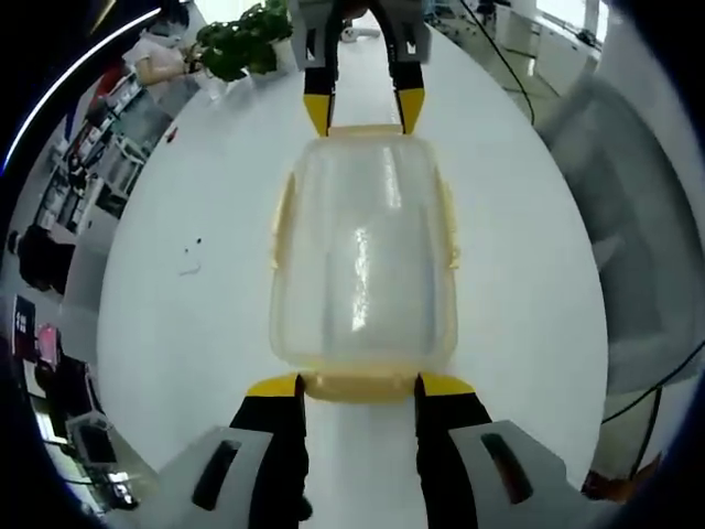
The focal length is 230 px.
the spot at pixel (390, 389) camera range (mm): 114
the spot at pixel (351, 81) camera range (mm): 398
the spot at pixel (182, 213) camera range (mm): 364
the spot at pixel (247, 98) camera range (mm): 485
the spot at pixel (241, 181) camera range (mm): 344
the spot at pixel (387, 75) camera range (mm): 385
